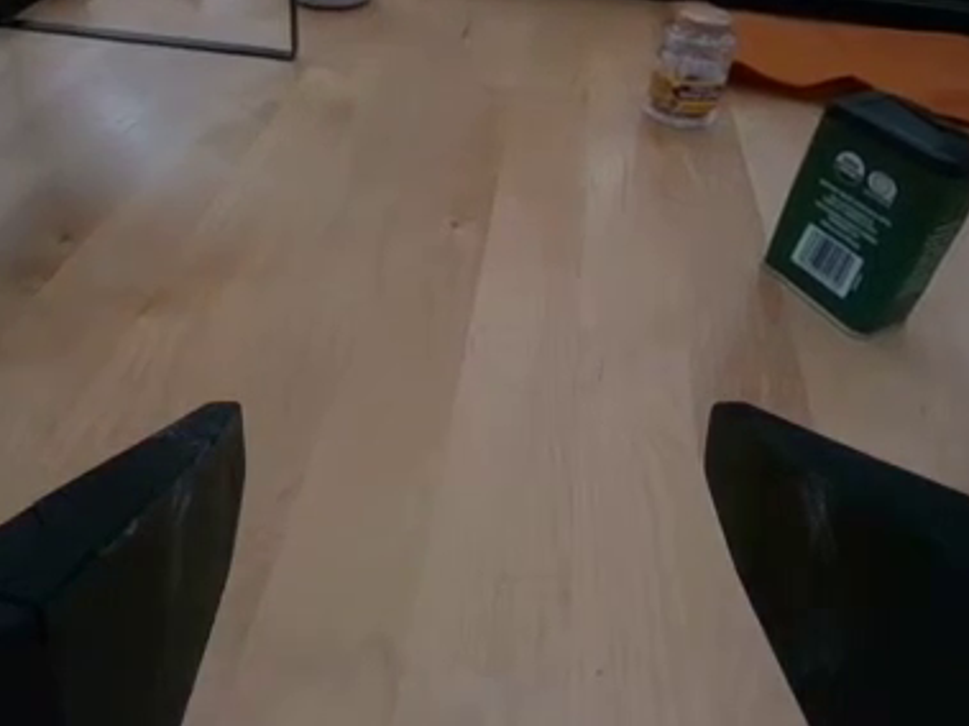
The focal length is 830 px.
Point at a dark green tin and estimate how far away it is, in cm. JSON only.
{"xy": [896, 167], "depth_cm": 31.0}
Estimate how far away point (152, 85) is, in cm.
49.5
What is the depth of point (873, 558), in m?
0.07
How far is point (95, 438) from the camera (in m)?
0.29
